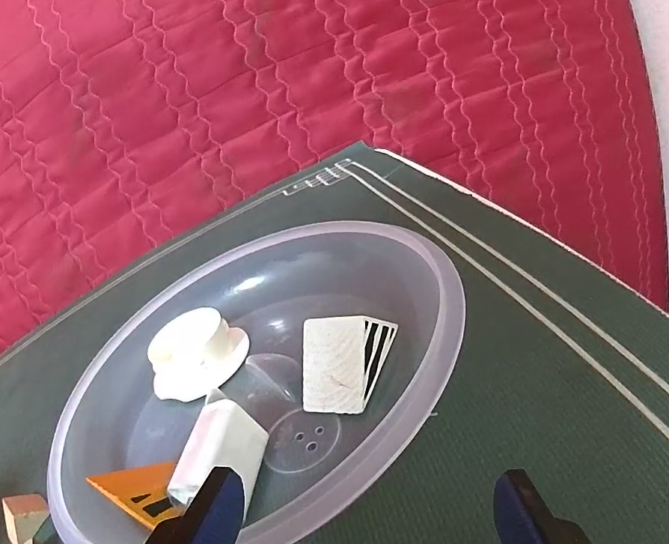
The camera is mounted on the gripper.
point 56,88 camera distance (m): 0.444
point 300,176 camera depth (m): 0.535
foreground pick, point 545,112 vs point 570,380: point 570,380
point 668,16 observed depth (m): 0.492
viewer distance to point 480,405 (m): 0.172
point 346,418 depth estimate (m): 0.189
